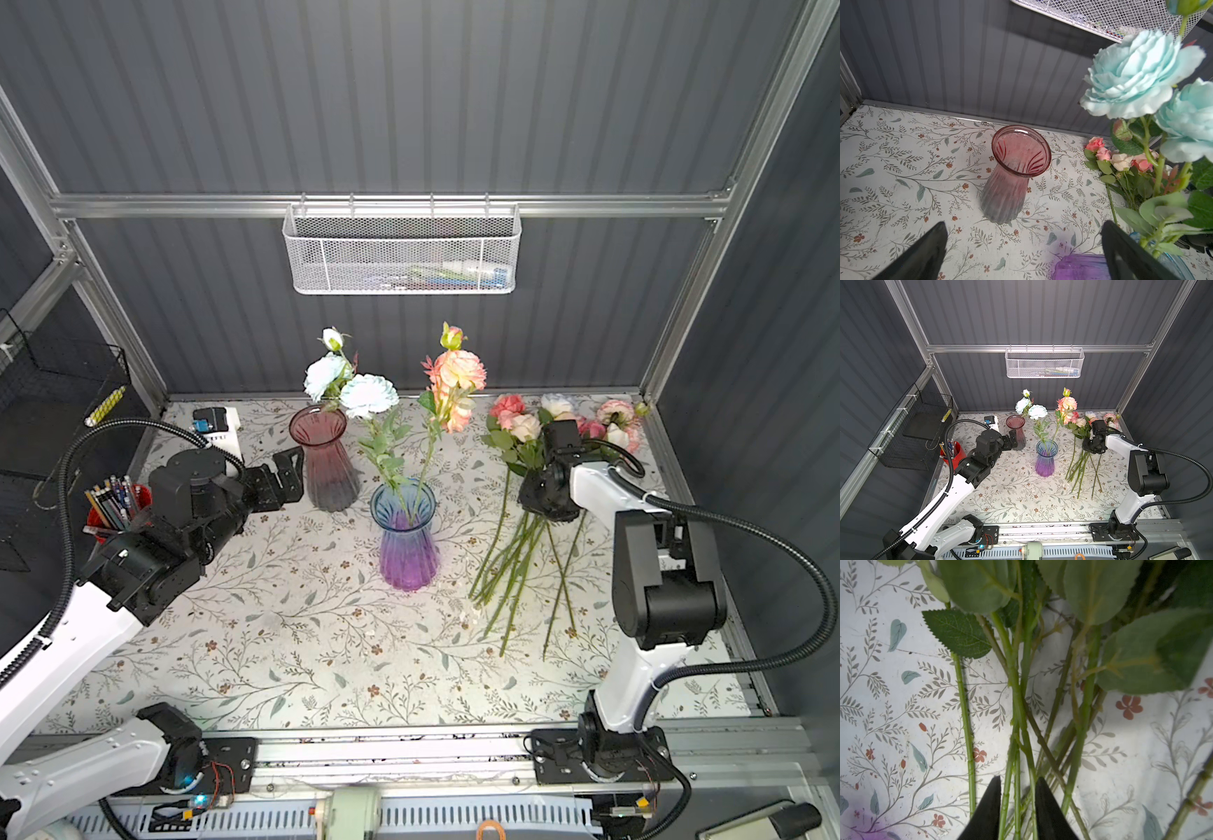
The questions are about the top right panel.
Before approaching the pale blue roses at (x=1134, y=72), how far must I move horizontally and vertically to be lined up?
right: 0.074 meters, then up: 0.079 meters

With respect to the gripper, is the empty pink vase at (x=1013, y=174) located on the left or on the right?
left

Give me the range from the camera to the pale blue roses at (x=1134, y=72).
about 0.103 meters

